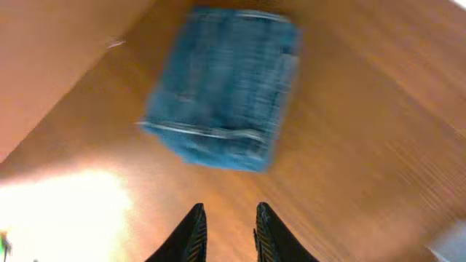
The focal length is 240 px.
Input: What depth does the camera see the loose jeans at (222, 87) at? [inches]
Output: 14 inches
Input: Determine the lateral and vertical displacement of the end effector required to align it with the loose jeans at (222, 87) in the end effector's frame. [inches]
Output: left by 1 inch, down by 1 inch
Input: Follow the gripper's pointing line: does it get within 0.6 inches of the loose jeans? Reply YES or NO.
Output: NO
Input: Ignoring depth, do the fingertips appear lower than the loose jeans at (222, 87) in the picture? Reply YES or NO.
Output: YES
